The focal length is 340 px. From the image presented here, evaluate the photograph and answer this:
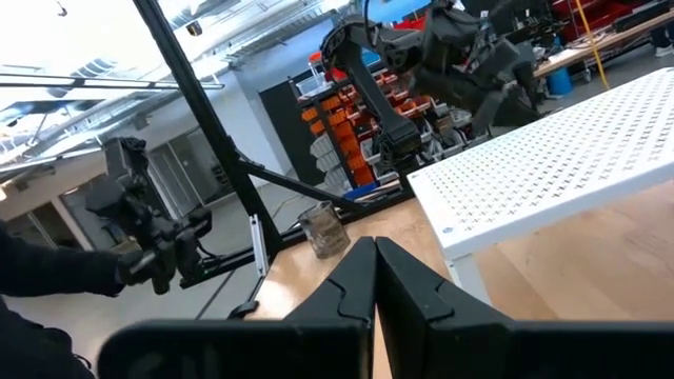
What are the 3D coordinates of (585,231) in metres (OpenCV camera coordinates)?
(0.295, 0.047, 0.411)

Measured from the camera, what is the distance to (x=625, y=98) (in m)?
0.362

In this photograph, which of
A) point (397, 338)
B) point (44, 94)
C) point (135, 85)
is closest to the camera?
point (397, 338)

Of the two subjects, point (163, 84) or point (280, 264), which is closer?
point (280, 264)

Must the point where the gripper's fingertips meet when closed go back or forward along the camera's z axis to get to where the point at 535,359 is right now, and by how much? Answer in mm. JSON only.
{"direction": "back", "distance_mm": 72}

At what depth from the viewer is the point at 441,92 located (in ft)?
1.752

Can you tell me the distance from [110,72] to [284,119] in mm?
2146

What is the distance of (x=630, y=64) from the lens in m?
3.200

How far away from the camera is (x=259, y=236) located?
776mm

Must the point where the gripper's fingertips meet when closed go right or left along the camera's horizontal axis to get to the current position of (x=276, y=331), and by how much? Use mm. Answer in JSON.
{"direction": "left", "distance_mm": 17}

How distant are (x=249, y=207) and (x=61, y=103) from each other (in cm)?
487.1

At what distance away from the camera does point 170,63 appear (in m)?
0.717

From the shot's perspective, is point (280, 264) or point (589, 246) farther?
point (280, 264)

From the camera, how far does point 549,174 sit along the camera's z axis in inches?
10.98

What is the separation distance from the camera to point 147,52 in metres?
4.131

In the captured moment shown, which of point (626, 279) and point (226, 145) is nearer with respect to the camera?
point (626, 279)

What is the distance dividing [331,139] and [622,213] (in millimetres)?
2522

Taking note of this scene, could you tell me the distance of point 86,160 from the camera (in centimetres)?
433.3

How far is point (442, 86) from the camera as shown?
1.732 ft

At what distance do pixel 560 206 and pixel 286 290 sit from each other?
48.7cm

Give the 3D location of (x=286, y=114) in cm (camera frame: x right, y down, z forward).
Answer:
(-65.1, -96.8, 428.7)

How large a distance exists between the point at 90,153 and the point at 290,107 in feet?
8.610

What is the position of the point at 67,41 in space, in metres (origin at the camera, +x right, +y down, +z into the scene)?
(-2.757, -1.529, 3.474)

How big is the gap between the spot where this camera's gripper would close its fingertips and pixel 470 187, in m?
0.245

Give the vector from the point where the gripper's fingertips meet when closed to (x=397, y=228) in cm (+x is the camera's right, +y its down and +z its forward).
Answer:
(10.0, 5.1, 54.4)

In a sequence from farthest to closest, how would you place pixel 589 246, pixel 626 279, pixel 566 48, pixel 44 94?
pixel 44 94
pixel 566 48
pixel 589 246
pixel 626 279

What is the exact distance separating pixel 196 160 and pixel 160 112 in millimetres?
781
